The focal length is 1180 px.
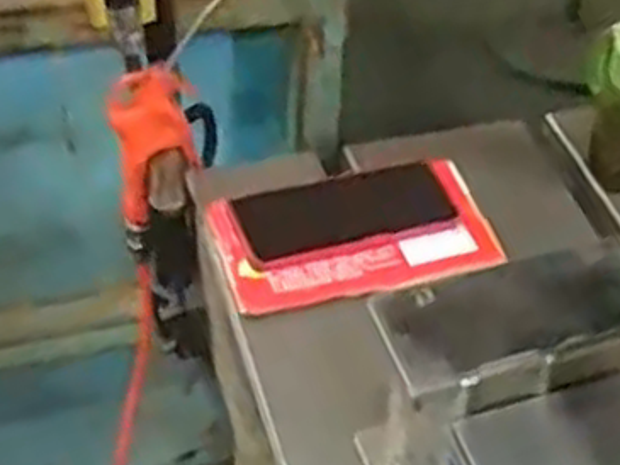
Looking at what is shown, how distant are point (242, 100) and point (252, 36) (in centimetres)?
8.2

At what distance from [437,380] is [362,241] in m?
0.261

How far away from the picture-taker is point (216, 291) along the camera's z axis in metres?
0.859

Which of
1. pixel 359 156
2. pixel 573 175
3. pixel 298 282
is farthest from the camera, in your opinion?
pixel 573 175

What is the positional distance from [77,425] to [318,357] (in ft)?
2.676

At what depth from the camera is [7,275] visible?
1.355 m

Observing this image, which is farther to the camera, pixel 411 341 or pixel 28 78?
pixel 28 78

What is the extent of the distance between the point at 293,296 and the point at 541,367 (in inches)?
9.38

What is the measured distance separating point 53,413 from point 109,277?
23.4cm

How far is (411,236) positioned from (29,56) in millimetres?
463

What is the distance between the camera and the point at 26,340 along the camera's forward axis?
1.393 meters

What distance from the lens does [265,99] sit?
128.4 centimetres

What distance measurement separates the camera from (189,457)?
1695mm

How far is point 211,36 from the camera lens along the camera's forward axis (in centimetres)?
121.4

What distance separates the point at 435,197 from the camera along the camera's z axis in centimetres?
88.3

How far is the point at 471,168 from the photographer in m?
1.012

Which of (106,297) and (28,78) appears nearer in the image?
(28,78)

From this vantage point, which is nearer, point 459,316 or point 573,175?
point 459,316

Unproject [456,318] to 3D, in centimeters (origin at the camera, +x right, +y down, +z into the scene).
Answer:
(8.1, 4.8, 65.0)

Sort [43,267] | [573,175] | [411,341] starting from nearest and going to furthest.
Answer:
[411,341] < [573,175] < [43,267]

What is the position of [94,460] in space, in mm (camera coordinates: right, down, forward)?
(-292, 310, 1611)

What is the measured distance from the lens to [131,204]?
3.172ft

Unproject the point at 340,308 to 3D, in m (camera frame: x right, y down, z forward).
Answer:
(0.021, 0.053, 0.821)
